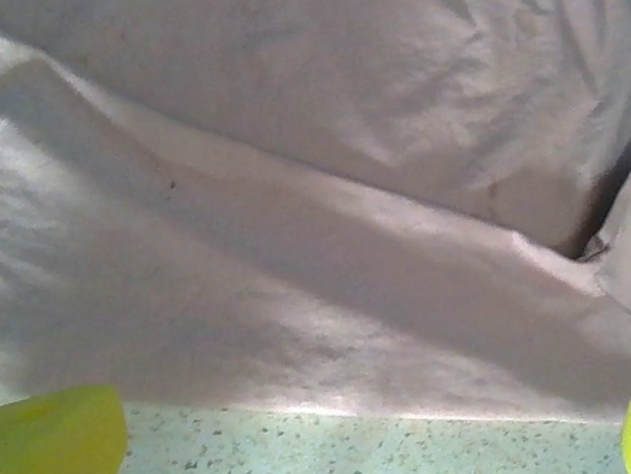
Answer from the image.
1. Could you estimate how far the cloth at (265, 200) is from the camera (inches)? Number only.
11.4
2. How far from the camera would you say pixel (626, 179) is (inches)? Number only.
15.3
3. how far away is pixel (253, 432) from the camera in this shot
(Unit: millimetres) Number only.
272
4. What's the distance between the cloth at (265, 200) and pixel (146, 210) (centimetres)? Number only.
5.8
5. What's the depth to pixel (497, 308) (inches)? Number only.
13.1
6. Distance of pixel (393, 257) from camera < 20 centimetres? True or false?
False.
